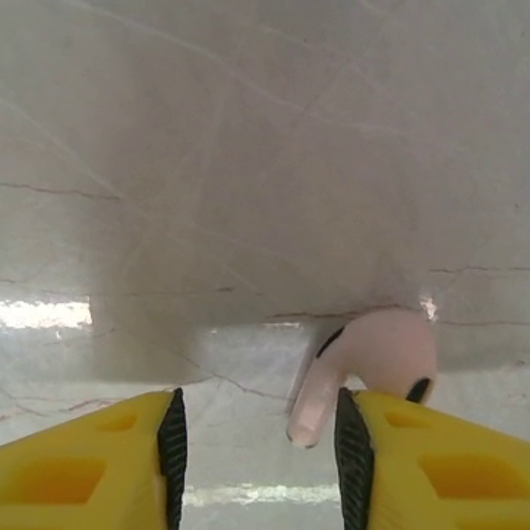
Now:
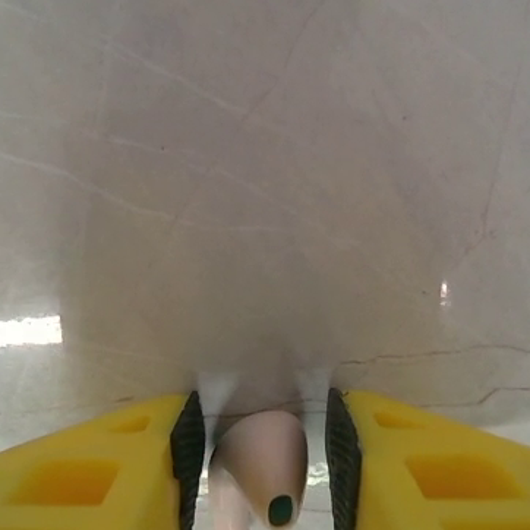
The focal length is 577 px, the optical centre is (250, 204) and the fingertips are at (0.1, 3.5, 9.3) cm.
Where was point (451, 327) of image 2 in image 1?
out of view
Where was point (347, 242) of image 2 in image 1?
[454, 148]
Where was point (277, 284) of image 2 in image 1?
[385, 185]
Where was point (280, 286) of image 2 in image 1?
[388, 186]
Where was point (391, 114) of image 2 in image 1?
[511, 29]
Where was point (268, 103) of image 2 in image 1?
[406, 6]
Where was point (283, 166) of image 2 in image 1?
[409, 68]
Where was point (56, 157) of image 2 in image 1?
[207, 40]
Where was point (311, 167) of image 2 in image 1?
[433, 72]
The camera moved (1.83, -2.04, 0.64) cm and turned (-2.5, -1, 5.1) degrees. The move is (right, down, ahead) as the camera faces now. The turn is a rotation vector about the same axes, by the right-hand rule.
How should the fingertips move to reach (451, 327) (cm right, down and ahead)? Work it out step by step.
Same point in image 1: out of view, so can't triangulate
Estimated depth ≈ 8.7 cm
Right of the camera = (x - centre x) * depth / focal length = (451 - 250) * 8.7 / 577 = 3.0 cm
Down from the camera = (y - centre y) * depth / focal length = (327 - 204) * 8.7 / 577 = 1.9 cm
Offset = (right, down, depth) - fingertips = (3.0, 1.9, 8.7) - (0.1, 3.5, 9.3) = (2.9, -1.6, -0.6) cm
Is that point where the fingertips would close? maybe
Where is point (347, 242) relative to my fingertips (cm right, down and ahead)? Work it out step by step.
Same point in image 1: (454, 148)
Lens distortion: small
Without the rotation = (454, 148) rotated by (2.5, 1, -5.1) degrees = (460, 103)
Parallax in y = 103 - 242 = -139 px
Pixels from centre = 103 - 204 = -101 px
Depth = (focal length * move down - pixels from centre * move ahead) / parallax = (577 * (-2.04) - (-101) * 0.64) / (-139) = (-1177.08 - (-64.64)) / (-139) = -1112.44 / (-139) = 8.0 cm
Right of the camera = (x - centre x) * depth / focal length = (347 - 250) * 8.0 / 577 = 1.3 cm
Down from the camera = (y - centre y) * depth / focal length = (242 - 204) * 8.0 / 577 = 0.5 cm
Offset = (right, down, depth) - fingertips = (1.3, 0.5, 8.0) - (0.1, 3.5, 9.3) = (1.2, -3.0, -1.3) cm
Is that point where the fingertips would close? no
